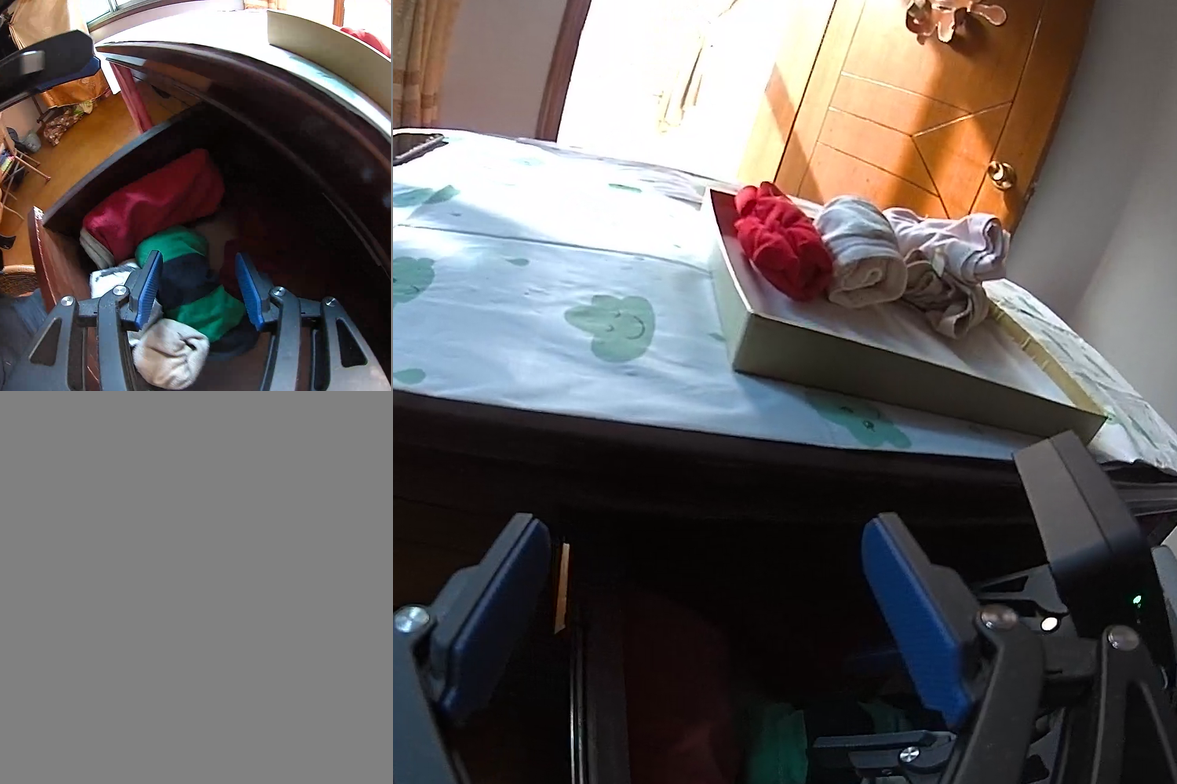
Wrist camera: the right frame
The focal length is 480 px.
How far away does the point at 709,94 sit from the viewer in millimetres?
2257

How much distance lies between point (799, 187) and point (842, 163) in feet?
0.56

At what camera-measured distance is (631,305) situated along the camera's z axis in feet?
0.73

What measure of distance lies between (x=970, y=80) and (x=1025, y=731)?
1247mm

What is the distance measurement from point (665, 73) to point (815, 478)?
2.62m

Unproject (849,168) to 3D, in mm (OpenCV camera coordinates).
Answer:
(194, -614, 1219)

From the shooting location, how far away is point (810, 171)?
1.31 meters

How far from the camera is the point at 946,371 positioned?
23.5cm

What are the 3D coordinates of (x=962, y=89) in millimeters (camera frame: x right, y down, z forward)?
(462, -718, 938)

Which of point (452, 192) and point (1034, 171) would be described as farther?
point (1034, 171)

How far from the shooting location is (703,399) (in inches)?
7.14

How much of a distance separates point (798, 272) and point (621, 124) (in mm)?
2420

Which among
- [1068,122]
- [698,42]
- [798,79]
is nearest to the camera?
[1068,122]

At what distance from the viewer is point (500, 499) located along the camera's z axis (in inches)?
5.90

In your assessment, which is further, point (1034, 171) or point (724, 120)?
point (724, 120)

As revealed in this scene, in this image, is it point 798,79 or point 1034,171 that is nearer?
point 1034,171

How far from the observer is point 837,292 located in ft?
1.05

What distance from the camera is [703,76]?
2.16 metres

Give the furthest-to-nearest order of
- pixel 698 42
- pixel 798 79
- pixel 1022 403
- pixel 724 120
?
1. pixel 724 120
2. pixel 698 42
3. pixel 798 79
4. pixel 1022 403

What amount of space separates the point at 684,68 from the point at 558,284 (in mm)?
2549

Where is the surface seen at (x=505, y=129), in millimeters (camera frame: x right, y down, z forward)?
(-604, -605, 829)

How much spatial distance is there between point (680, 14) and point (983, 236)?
2.47 meters

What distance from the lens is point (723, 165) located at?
8.481ft
